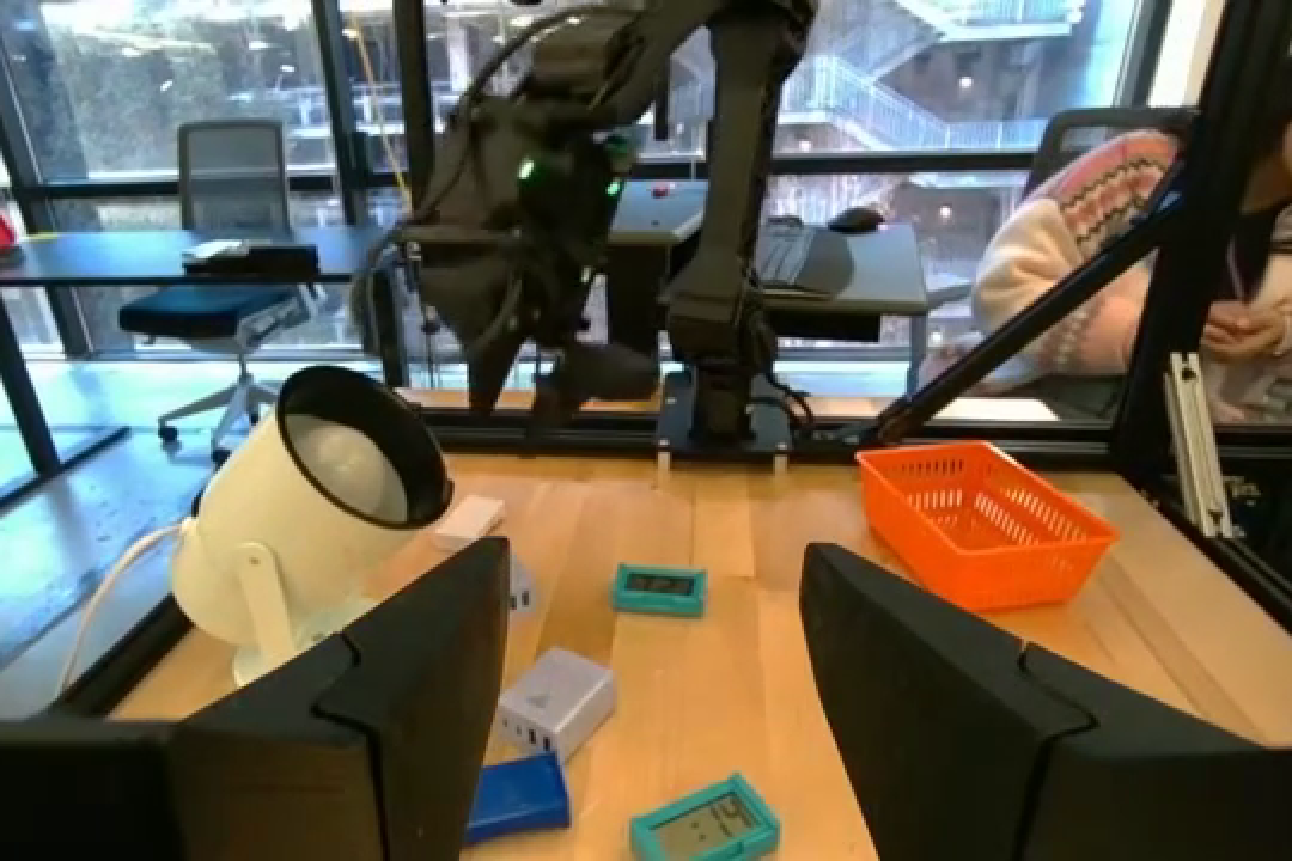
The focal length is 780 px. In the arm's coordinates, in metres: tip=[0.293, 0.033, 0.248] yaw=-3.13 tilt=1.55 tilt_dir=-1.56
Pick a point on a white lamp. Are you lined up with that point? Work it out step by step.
White lamp: pixel (331, 486)
Going straight down, the gripper lands: below the image
Offset right in the image ≈ -0.147 m
Offset up in the image ≈ 0.285 m
Image right, in the arm's axes = (cos(yaw), sin(yaw)) = (cos(-3.13), sin(-3.13)) = (-1.000, -0.012)
Image up, in the arm's axes = (-sin(yaw), cos(yaw)) = (0.012, -1.000)
Move = offset right * image right + offset up * image up = -0.147 * (-1.000, -0.012) + 0.285 * (0.012, -1.000) = (0.150, -0.283) m
New position = tip + move = (0.293, 0.033) + (0.150, -0.283) = (0.443, -0.250) m
Distance to move = sqrt(0.150^2 + (-0.283)^2) = 0.320 m
Lined up (within 0.02 m)? 0.320 >= 0.02, so no
